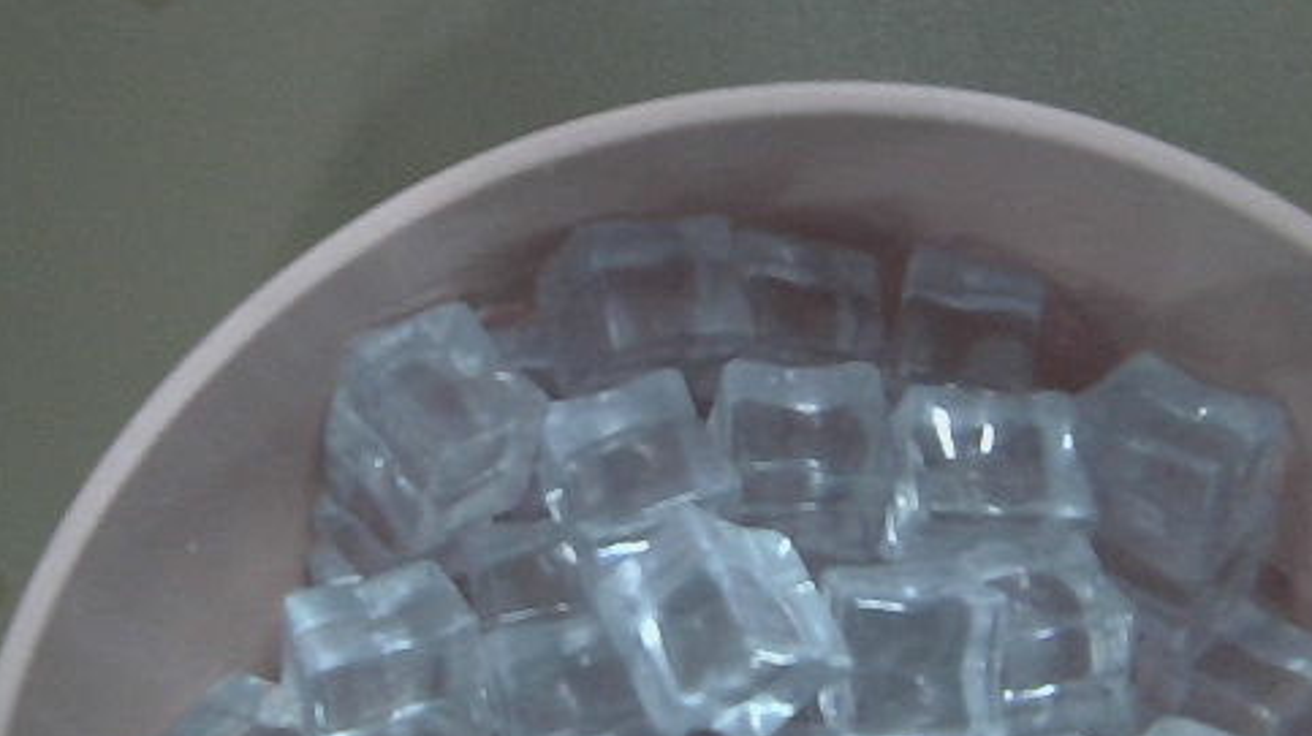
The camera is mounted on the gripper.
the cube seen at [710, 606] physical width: 2.8cm
